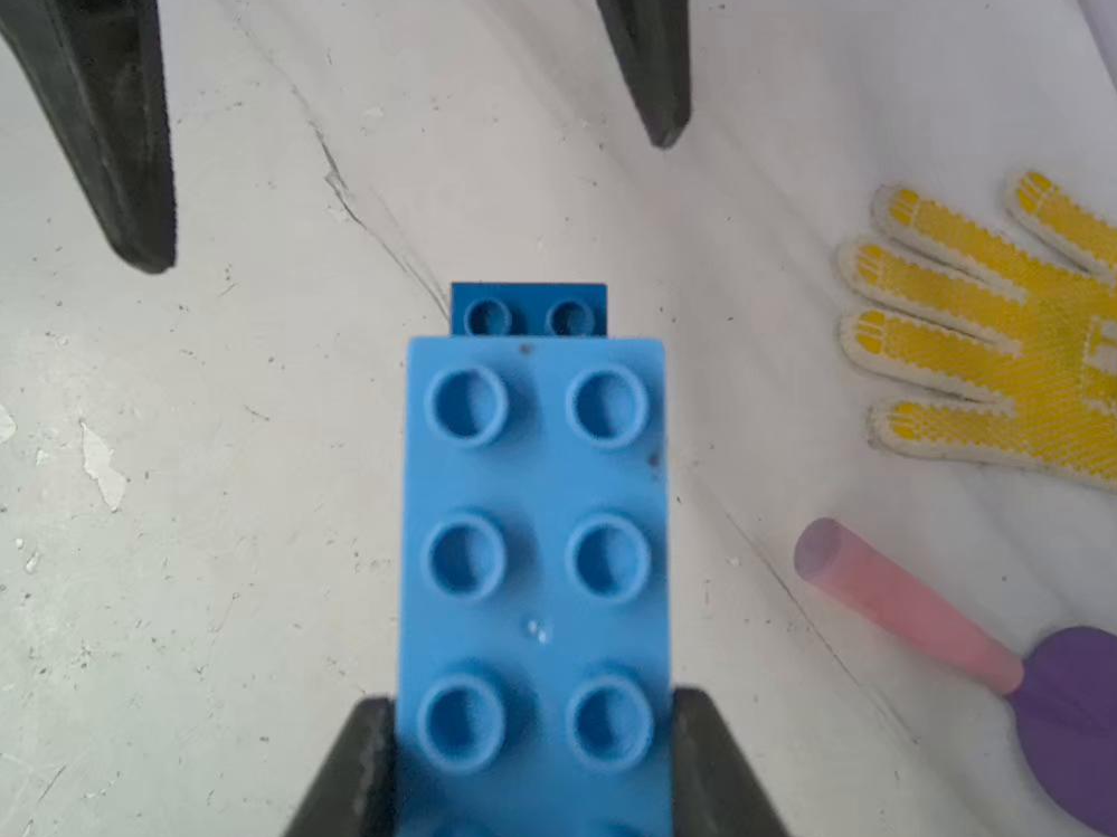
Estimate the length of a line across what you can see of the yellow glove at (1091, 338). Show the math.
Actual span ≈ 12.7 cm
Edge pixels: (1068, 475), (1111, 226)
Span in pixels = √((1111 − 1068)² + (475 − 226)²) = 253 px
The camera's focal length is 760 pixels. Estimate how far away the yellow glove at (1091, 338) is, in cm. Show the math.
Distance = focal length × actual span / span in pixels = 760 × 12.7 / 253 = 38.2 cm
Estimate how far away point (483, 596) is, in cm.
8.5
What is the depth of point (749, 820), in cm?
7.2
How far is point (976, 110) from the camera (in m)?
0.41
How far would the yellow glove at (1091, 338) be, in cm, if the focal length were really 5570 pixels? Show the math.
Distance = focal length × actual span / span in pixels = 5570 × 12.7 / 253 = 279.6 cm
